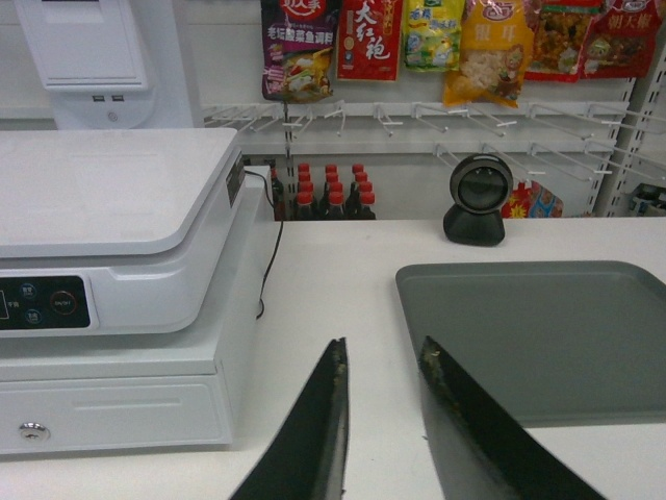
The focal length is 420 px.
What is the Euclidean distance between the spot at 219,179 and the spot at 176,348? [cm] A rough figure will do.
About 17 cm.

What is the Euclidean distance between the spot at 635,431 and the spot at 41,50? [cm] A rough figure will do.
About 74 cm.

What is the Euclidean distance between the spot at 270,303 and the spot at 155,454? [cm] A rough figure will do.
About 22 cm.

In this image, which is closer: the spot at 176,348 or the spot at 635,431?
The spot at 176,348.

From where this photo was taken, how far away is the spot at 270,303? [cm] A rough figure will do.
About 53 cm.

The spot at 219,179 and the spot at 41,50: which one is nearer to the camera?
The spot at 219,179.

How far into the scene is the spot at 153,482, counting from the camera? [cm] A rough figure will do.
About 32 cm.

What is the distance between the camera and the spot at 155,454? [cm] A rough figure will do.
About 34 cm.

